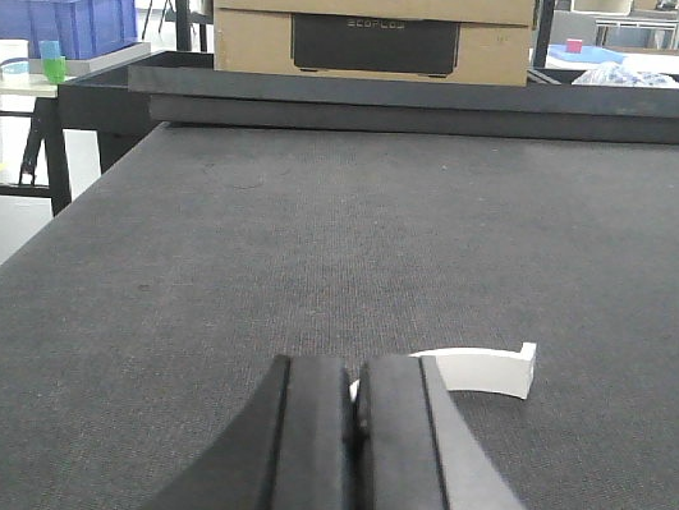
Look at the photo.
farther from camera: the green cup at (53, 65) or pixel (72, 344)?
green cup at (53, 65)
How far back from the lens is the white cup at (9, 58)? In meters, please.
1.312
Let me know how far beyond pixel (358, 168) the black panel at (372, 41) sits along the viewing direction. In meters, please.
0.125
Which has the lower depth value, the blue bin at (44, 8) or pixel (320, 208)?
pixel (320, 208)
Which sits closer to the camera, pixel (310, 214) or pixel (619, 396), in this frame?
pixel (619, 396)
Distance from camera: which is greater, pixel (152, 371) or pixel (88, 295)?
pixel (88, 295)
